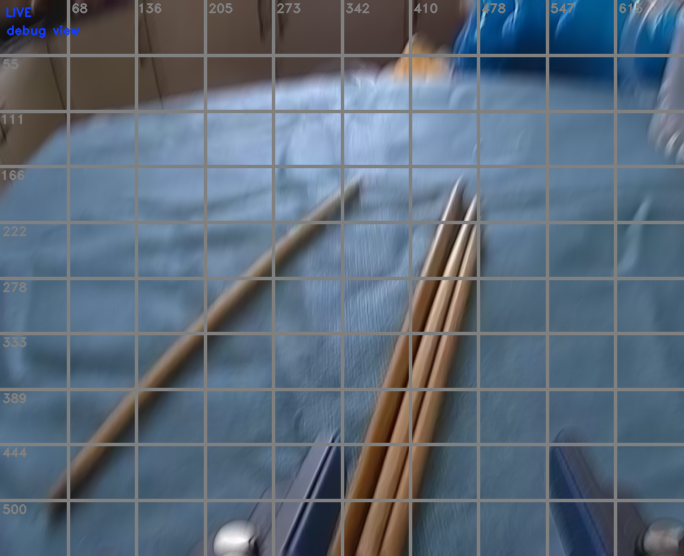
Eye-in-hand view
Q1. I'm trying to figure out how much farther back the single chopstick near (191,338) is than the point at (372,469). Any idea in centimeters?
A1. 5.0

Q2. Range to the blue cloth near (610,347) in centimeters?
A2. 18.6

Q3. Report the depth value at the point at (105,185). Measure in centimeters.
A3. 33.3

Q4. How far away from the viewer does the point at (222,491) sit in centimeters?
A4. 15.8

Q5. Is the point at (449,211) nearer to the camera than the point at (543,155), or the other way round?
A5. point at (449,211)

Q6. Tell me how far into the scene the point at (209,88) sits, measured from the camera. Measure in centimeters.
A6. 131.0

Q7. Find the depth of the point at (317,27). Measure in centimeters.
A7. 119.7

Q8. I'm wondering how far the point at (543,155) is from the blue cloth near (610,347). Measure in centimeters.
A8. 17.1

